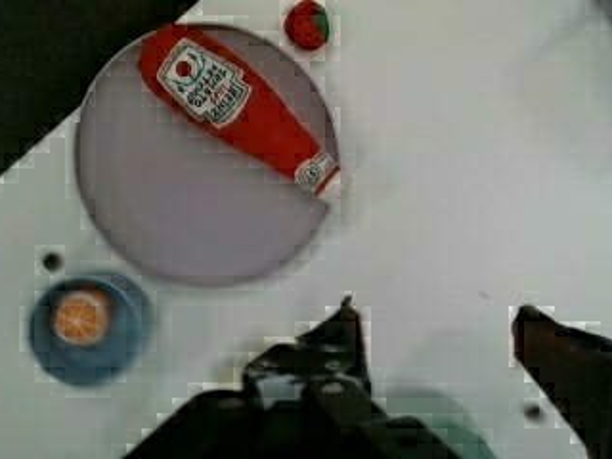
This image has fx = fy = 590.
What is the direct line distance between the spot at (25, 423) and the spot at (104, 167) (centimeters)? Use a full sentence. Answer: The distance from the spot at (25, 423) to the spot at (104, 167) is 26.0 cm.
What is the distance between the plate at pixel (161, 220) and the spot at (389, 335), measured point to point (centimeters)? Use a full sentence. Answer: Measured point to point, the plate at pixel (161, 220) and the spot at (389, 335) are 25.2 cm apart.
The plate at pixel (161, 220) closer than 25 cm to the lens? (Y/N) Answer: N
